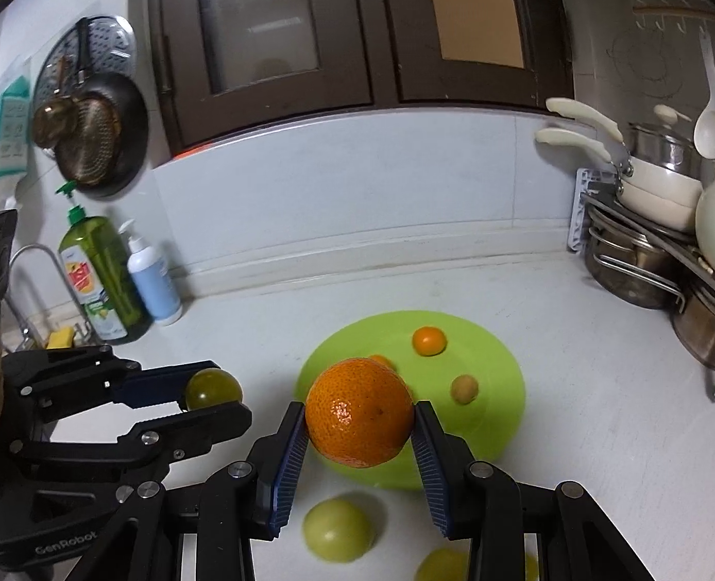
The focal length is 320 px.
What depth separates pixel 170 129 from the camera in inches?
17.41

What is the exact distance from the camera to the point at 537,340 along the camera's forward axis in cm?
33.4

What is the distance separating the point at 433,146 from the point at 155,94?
19.00 inches

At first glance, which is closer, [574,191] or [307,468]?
[307,468]

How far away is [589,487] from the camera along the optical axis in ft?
0.567

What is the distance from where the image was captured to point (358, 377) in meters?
0.105

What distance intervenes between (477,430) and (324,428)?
193 millimetres

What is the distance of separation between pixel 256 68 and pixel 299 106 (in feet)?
0.365

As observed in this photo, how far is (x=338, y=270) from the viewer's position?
1.716 feet

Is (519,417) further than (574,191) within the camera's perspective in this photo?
No

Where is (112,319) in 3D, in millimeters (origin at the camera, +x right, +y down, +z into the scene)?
(-405, 36, 408)

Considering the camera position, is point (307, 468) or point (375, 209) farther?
point (375, 209)

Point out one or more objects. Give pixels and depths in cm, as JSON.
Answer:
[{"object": "brownish fruit", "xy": [464, 390], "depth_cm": 26.2}, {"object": "large orange", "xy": [359, 413], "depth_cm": 9.7}, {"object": "plate", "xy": [499, 392], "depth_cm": 26.3}]

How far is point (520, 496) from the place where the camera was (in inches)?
2.26

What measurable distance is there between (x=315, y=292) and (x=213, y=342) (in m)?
0.173

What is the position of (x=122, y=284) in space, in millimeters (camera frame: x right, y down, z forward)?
(-380, -22, 412)

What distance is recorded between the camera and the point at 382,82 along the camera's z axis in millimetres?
439

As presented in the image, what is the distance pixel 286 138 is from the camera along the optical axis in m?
0.423
